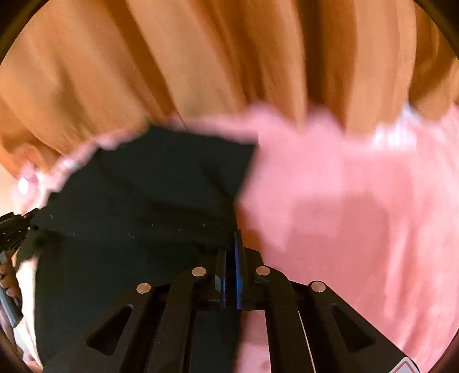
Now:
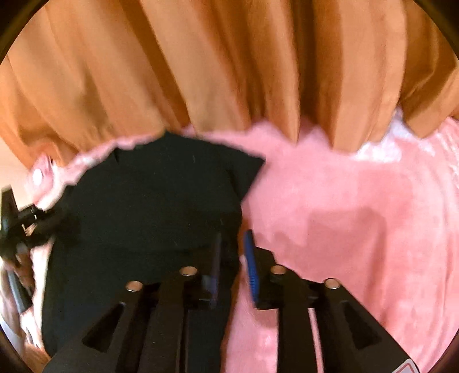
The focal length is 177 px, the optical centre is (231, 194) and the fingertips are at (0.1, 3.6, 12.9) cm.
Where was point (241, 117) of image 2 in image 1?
[235, 99]
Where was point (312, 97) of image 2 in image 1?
[316, 72]
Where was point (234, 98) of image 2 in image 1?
[227, 80]
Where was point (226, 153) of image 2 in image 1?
[217, 144]
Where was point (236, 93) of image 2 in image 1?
[229, 75]
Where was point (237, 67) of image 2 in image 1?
[230, 48]
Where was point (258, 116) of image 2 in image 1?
[253, 98]
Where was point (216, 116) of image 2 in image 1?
[206, 101]
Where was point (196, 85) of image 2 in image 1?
[183, 72]
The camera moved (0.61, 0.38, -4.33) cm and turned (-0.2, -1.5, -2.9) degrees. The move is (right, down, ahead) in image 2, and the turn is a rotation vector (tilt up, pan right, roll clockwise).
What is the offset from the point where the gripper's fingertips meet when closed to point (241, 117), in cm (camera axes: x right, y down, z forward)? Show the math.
Same point in image 1: (235, 99)
Lens distortion: too large to triangulate
Depth by eye ≈ 26.0 cm
Right of the camera ≈ 1.6 cm
Down from the camera ≈ -12.1 cm
From the fingertips = (right, down, depth) - fingertips = (1.6, -12.1, 26.0) - (0.1, 3.6, 12.9) = (1.5, -15.7, 13.1) cm
Between the fingers? no
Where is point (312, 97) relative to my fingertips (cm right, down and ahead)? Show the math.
Same point in image 1: (316, 72)
Lens distortion: too large to triangulate
Depth by eye ≈ 22.4 cm
Right of the camera ≈ 12.5 cm
Down from the camera ≈ -15.0 cm
From the fingertips = (right, down, depth) - fingertips = (12.5, -15.0, 22.4) - (0.1, 3.6, 12.9) = (12.4, -18.6, 9.5) cm
Between the fingers? no
